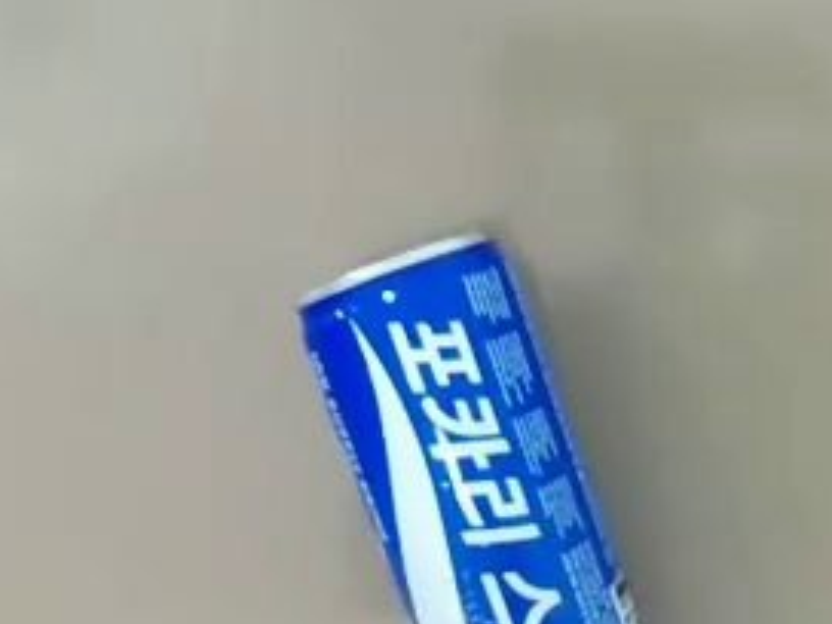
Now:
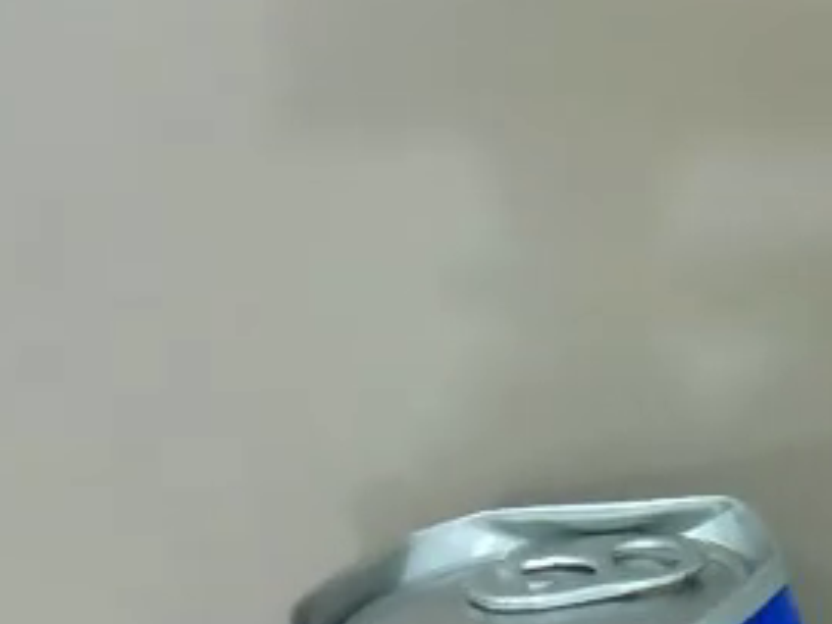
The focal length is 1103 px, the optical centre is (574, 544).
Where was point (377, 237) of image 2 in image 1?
[295, 178]
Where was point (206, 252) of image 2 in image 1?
[219, 199]
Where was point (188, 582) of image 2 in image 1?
[228, 359]
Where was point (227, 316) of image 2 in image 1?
[233, 227]
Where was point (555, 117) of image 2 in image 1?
[364, 109]
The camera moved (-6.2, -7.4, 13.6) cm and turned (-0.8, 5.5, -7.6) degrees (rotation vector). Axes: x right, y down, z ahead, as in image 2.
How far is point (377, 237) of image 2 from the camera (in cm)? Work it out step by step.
Same point in image 1: (295, 178)
Lens distortion: too large to triangulate
Depth by eye ≈ 13.0 cm
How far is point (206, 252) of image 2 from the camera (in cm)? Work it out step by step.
Same point in image 1: (219, 199)
Lens distortion: too large to triangulate
Depth by eye ≈ 13.2 cm
